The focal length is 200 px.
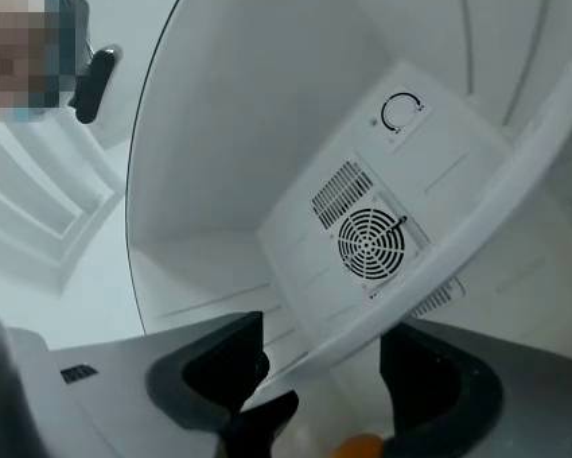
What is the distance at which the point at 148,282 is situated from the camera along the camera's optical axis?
0.785ft

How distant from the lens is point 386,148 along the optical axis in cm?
19.6

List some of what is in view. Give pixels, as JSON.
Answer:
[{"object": "round fan grille", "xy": [374, 240]}]

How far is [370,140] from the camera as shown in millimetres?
202

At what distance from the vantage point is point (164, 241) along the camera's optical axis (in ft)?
0.901

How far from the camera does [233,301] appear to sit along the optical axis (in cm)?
28.1

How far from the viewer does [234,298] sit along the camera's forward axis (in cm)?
28.4

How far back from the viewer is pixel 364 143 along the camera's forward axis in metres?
0.206

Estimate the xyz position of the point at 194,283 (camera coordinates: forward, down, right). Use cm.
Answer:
(26.9, 7.4, -12.5)

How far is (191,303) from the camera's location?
0.253m

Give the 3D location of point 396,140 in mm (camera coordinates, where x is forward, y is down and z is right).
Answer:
(190, -98, 119)
